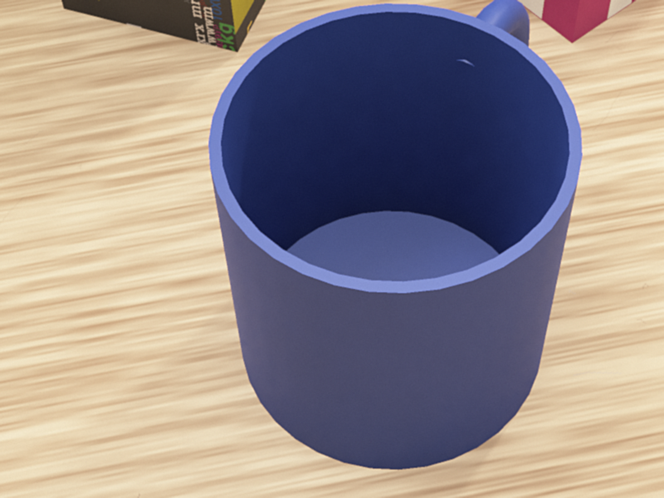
is the mug at (395, 197) closer than 28 centimetres to the camera
Write 1 for yes and 0 for no.
=> 0
Give the depth of the spot at (413, 232) relative to the camera. Measure in centimetres. Digits only.
=> 39.8
What depth does the camera see the spot at (464, 465) at, in centimetres? Digits only.
=> 35.7
which is nearer, the spot at (45, 113) or the spot at (269, 261)
=> spot at (269, 261)
Estimate how far from the lens the spot at (342, 310) is. Measure in centimetres. Digits only.
=> 29.2
the depth at the spot at (368, 202), in centimetres? Digits only.
=> 39.8
What's the distance from my viewpoint to the spot at (616, 408), in centimetres? Digits only.
=> 36.6
